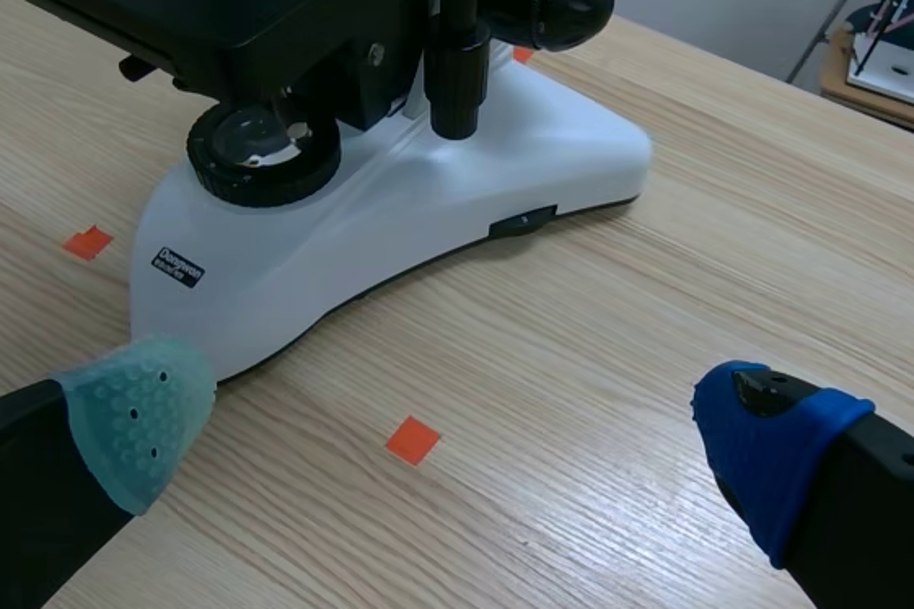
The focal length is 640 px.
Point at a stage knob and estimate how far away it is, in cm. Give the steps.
Location: (457, 75)
Edge pixels: (424, 60), (489, 60)
Size in pixels = 489 - 424 = 65 px
Physical size ≈ 2.7 cm
Distance from the camera = focal length * physical size / size in pixels = 640 * 2.7 / 65 = 26.6 cm
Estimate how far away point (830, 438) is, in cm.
8.5
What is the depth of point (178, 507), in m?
0.275
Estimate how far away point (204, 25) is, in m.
0.151
